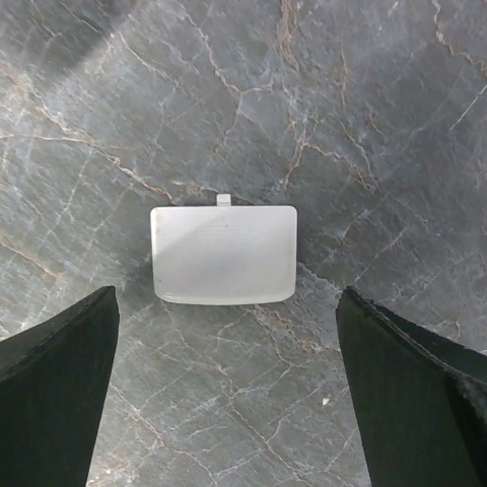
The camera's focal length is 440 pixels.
| sensor-to-thin white plate at (223, 246) distance | 153 mm. |
